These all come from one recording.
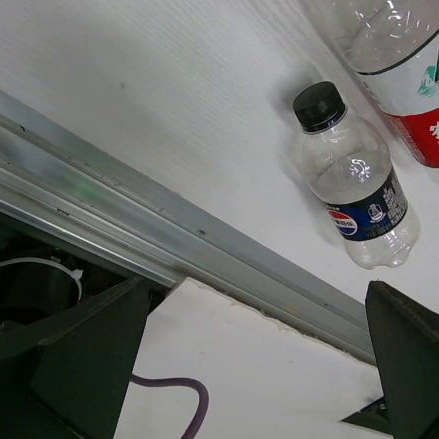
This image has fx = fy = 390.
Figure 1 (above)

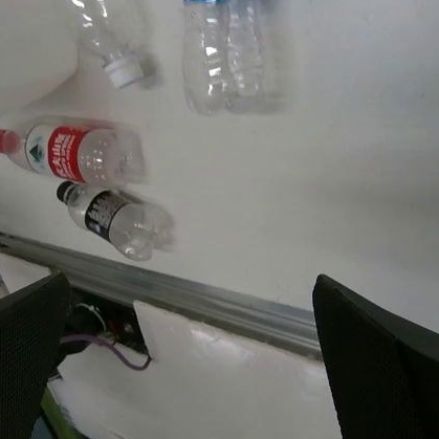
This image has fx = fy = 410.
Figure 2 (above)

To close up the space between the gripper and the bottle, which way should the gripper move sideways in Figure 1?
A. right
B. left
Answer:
A
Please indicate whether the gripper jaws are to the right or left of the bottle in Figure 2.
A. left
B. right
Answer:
B
